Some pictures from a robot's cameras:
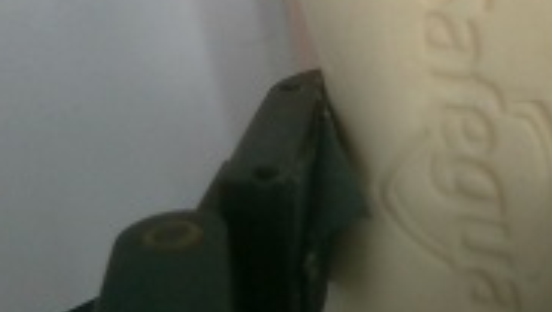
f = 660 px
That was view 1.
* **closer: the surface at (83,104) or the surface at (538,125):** The surface at (538,125).
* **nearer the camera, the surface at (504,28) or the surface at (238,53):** The surface at (504,28).
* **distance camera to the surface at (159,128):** 14.6 cm.
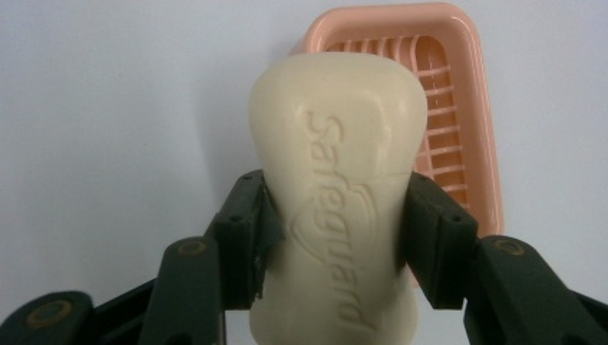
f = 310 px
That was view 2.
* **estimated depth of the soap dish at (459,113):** 15.2 cm.
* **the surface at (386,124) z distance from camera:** 7.8 cm.
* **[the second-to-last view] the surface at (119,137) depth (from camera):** 14.5 cm.
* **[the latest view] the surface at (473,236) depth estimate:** 6.9 cm.
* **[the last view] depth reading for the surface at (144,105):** 13.6 cm.
